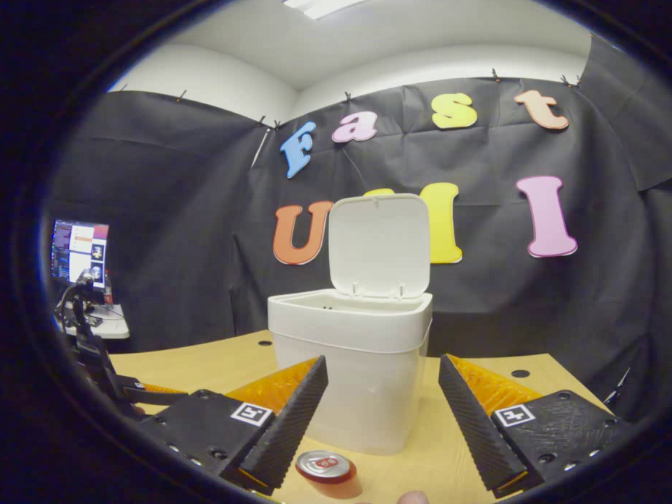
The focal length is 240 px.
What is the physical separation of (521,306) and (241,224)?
1305mm

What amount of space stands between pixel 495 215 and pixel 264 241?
986 millimetres

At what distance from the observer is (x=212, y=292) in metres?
1.059

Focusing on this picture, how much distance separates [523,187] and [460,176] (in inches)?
8.87

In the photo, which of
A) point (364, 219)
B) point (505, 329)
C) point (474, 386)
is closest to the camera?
point (474, 386)

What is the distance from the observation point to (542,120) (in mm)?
438

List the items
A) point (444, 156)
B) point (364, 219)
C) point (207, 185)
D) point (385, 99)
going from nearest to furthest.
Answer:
1. point (364, 219)
2. point (444, 156)
3. point (385, 99)
4. point (207, 185)

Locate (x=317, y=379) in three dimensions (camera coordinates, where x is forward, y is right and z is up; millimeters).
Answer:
(122, -16, -89)

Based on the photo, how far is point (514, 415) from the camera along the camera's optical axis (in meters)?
0.042

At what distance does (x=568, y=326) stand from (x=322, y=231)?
0.992m

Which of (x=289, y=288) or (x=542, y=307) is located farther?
(x=289, y=288)

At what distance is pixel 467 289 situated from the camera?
59.7 centimetres

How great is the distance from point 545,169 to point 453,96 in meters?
0.565

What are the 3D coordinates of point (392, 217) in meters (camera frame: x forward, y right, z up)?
(0.402, 0.100, 0.072)

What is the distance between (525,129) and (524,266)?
59.7 centimetres

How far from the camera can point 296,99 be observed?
178.5cm

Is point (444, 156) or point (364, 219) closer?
point (364, 219)

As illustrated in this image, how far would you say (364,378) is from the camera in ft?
0.724

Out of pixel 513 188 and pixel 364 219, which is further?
pixel 513 188

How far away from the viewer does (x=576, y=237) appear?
1.267 ft

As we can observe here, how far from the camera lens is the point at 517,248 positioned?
51.5 cm

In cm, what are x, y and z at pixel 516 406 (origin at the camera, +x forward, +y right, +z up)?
(4.7, 6.5, -7.0)

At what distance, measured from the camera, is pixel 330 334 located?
0.234m
